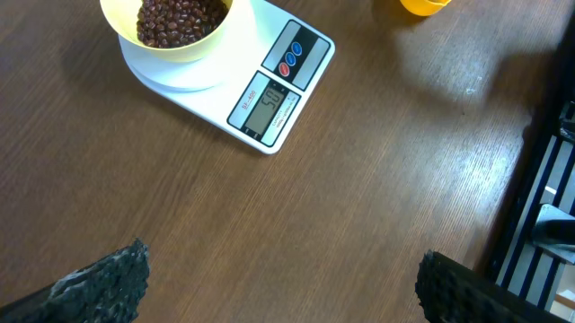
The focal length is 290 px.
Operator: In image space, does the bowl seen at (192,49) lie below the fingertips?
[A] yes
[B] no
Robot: B
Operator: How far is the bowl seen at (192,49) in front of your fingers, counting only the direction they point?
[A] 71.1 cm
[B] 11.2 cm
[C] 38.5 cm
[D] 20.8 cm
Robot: D
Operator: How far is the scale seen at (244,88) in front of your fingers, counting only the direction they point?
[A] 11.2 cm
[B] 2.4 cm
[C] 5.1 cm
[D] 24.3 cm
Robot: D
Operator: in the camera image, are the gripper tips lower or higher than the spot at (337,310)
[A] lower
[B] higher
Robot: B
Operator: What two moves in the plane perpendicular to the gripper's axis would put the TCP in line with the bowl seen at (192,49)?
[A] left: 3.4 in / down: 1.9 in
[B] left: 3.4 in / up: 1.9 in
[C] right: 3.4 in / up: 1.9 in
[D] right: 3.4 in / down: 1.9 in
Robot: B
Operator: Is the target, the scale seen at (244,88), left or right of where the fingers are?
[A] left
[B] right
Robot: A
